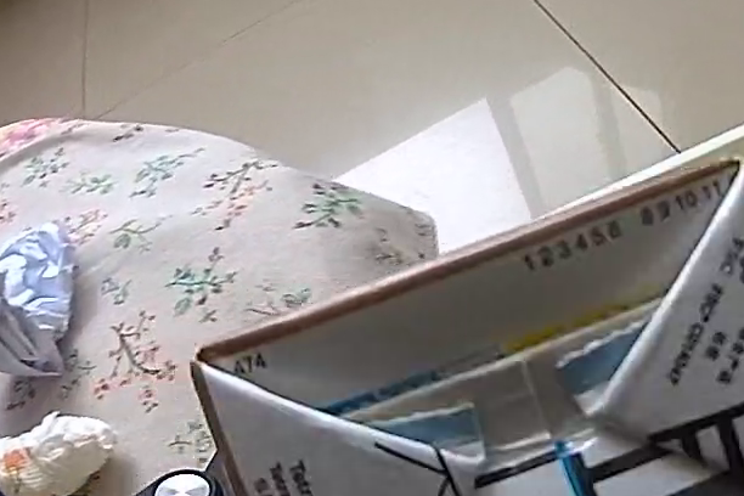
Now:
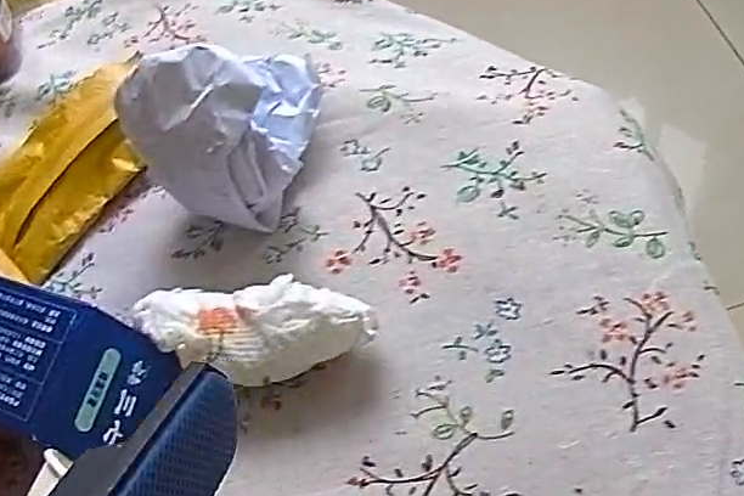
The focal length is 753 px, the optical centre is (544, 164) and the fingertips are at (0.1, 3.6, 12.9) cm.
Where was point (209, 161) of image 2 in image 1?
out of view
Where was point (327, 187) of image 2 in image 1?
[94, 326]
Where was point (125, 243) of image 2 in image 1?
out of view
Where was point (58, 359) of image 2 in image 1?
out of view
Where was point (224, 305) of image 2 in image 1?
[17, 447]
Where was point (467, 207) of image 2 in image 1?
[181, 319]
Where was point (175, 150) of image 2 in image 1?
out of view
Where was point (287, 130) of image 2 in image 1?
[54, 289]
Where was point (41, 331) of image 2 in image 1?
out of view
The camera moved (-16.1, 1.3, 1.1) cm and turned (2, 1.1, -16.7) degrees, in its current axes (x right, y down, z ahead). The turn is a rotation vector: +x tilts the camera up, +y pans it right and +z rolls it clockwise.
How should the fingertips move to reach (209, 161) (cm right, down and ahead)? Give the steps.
In image 1: out of view, so can't triangulate
Depth ≈ 26.3 cm
Right of the camera ≈ -12.6 cm
Down from the camera ≈ -0.1 cm
Offset = (right, down, depth) - fingertips = (-12.6, -0.1, 26.3) - (0.1, 3.6, 12.9) = (-12.7, -3.7, 13.4) cm
Between the fingers? no
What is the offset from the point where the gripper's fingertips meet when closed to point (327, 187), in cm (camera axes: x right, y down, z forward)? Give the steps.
In image 1: (94, 326)
Lens distortion: too large to triangulate
Depth ≈ 31.4 cm
Right of the camera ≈ -9.3 cm
Down from the camera ≈ 1.0 cm
Offset = (right, down, depth) - fingertips = (-9.3, 1.0, 31.4) - (0.1, 3.6, 12.9) = (-9.4, -2.6, 18.5) cm
Between the fingers? no
